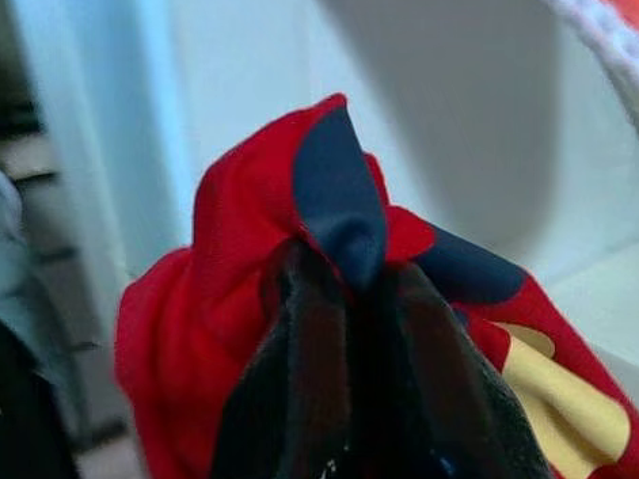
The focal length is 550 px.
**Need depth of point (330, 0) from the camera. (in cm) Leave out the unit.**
24.1

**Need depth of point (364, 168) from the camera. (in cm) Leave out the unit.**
10.0

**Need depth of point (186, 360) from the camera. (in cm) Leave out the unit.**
10.8

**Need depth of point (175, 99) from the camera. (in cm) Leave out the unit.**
21.8

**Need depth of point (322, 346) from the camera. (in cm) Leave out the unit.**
6.7

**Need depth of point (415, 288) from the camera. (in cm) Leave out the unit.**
7.8

